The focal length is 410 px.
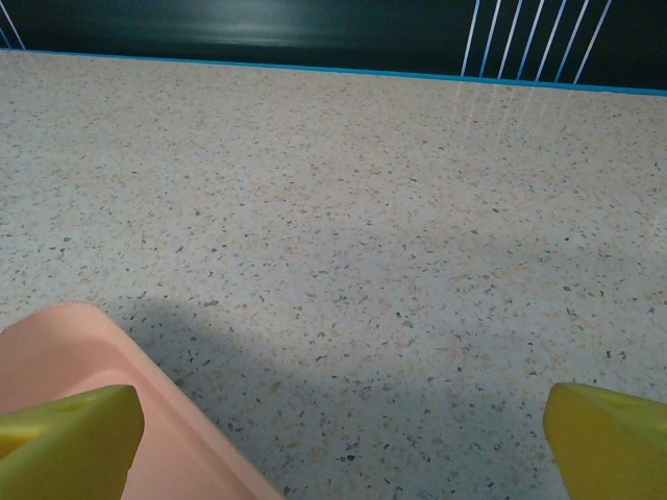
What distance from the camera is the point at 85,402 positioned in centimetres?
8.0

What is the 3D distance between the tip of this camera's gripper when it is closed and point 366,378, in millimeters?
94

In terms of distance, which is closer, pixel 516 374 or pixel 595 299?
pixel 516 374

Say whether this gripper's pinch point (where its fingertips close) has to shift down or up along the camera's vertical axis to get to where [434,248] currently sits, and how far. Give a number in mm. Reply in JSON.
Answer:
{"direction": "up", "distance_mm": 38}

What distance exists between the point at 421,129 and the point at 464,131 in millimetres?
34

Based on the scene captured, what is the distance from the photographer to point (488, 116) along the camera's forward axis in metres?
0.342

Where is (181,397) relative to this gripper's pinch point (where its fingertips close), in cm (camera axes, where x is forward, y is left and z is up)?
(4.4, 5.3, -1.4)

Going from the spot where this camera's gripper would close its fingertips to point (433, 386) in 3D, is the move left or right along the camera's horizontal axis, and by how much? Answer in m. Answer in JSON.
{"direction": "right", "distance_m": 0.042}

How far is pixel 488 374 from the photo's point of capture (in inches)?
7.27

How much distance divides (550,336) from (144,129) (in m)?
0.323

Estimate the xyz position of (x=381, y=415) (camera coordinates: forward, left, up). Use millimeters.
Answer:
(173, -20, -68)

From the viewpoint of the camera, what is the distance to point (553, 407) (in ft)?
0.293

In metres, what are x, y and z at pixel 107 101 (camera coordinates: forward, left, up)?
(0.362, 0.203, 0.137)

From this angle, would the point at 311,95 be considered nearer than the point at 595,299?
No

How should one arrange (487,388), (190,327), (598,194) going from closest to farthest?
(487,388) → (190,327) → (598,194)

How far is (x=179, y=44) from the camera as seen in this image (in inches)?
17.62

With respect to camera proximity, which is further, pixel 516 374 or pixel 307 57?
pixel 307 57

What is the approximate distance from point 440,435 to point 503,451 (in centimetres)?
2.5

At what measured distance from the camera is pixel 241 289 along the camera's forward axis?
219mm

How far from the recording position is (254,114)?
1.130 feet

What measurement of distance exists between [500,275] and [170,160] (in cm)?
23.9

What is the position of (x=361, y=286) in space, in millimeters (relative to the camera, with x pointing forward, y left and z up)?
(219, -14, -18)

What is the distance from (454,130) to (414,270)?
0.155m

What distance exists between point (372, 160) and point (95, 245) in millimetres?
190

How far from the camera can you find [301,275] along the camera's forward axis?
0.737 feet

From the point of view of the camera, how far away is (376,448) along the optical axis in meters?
0.164

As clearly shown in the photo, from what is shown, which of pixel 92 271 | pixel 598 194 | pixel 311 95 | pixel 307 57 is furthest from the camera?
pixel 307 57
